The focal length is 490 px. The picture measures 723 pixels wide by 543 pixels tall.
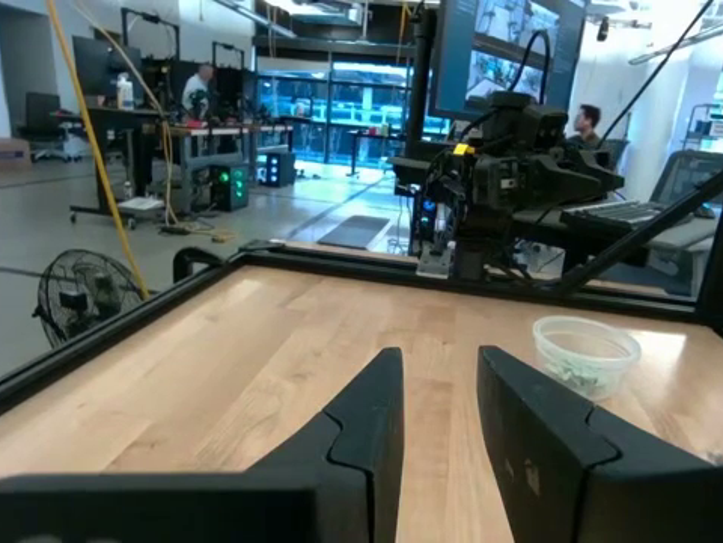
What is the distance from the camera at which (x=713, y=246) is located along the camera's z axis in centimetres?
67.6

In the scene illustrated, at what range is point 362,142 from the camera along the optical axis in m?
5.430

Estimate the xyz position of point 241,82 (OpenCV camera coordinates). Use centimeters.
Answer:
(-124.5, -197.7, 519.3)

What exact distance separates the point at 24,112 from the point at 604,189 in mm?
6980

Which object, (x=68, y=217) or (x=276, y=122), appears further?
(x=276, y=122)

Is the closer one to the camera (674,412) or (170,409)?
(170,409)

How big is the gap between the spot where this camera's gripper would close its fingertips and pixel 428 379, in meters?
0.393

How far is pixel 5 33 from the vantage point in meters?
5.578

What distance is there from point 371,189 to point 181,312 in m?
5.020

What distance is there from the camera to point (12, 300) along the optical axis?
2.771 metres

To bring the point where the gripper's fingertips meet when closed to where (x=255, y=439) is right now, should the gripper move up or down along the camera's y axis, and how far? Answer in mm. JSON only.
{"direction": "down", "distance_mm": 110}

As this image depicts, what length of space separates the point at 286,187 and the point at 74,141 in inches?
107.49

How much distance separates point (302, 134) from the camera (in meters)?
5.553

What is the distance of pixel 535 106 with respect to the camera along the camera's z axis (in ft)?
1.907

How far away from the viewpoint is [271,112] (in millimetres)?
5536

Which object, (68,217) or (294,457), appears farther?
(68,217)

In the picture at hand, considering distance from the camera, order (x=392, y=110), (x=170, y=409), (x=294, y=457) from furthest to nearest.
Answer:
(x=392, y=110), (x=170, y=409), (x=294, y=457)

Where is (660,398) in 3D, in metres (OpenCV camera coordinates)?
(0.305, 0.130, 0.475)

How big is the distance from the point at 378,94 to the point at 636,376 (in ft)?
17.001

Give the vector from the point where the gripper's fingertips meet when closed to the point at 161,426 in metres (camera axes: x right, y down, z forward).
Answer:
(-0.173, 0.101, 0.282)

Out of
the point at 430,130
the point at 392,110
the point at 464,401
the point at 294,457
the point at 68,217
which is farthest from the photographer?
the point at 392,110

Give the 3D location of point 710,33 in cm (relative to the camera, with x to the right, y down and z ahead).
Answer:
(307.3, -209.3, 409.7)

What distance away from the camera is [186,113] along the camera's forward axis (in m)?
4.711

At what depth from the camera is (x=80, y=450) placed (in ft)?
1.175

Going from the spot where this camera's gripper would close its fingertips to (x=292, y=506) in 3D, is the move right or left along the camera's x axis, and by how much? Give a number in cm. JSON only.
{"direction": "left", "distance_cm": 2.2}

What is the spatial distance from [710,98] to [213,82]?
4880mm

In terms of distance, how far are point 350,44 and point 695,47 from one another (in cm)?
342.5
